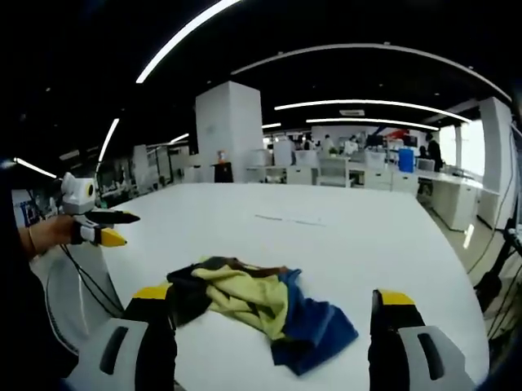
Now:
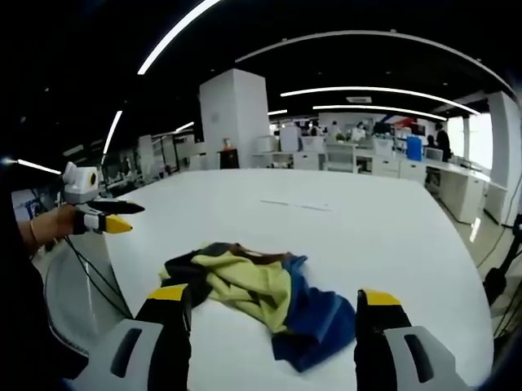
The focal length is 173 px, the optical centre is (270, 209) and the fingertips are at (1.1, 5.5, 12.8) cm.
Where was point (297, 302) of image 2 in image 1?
[293, 312]
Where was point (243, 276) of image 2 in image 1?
[241, 288]
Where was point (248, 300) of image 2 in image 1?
[247, 310]
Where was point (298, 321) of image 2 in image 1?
[295, 329]
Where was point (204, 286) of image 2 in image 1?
[204, 298]
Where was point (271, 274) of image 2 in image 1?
[268, 287]
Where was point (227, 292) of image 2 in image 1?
[227, 303]
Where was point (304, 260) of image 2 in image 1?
[299, 273]
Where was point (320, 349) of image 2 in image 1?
[317, 354]
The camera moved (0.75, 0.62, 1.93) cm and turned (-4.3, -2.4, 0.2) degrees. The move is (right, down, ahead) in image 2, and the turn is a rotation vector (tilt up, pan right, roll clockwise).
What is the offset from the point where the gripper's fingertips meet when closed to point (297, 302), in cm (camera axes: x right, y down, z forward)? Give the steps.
In image 1: (293, 312)
Lens distortion: too large to triangulate
Estimated depth ≈ 19.9 cm
Right of the camera ≈ 3.5 cm
Down from the camera ≈ 12.1 cm
From the fingertips = (right, down, depth) − fingertips = (3.5, 12.1, 19.9) − (1.1, 5.5, 12.8) = (2.4, 6.6, 7.1) cm
Between the fingers? no
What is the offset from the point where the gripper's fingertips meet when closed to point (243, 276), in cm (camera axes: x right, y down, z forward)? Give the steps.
In image 1: (241, 288)
Lens distortion: small
Without the rotation = (241, 288) rotated by (4.3, 2.4, -0.2) degrees = (249, 272)
Parallax in x = 249 − 243 = 6 px, too small to triangulate
Estimated depth ≈ 27.4 cm
Right of the camera ≈ -4.5 cm
Down from the camera ≈ 11.3 cm
From the fingertips = (right, down, depth) − fingertips = (-4.5, 11.3, 27.4) − (1.1, 5.5, 12.8) = (-5.6, 5.8, 14.6) cm
Between the fingers? no
